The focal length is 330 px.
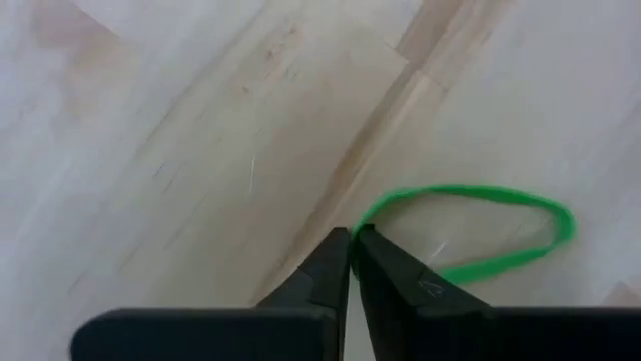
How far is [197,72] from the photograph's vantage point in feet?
0.321

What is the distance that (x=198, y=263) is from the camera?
0.105m

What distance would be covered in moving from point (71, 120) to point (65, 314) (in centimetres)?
6.4

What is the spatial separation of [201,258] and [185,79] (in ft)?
0.184

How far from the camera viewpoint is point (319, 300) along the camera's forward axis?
2.39 inches

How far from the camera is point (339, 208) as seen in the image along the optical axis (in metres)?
0.103

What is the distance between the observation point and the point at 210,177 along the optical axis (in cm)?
10.2

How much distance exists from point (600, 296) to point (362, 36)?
11.6 centimetres

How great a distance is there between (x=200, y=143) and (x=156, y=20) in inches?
1.52

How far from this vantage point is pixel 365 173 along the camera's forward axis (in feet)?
0.335

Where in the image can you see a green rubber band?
[471, 231]

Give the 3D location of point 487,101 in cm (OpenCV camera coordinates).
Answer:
(5.1, -2.5, 10.0)

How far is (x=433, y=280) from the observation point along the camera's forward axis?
6.9 centimetres

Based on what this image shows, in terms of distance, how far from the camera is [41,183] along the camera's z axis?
0.102 meters

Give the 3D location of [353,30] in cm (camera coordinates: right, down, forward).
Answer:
(0.9, -4.6, 9.7)
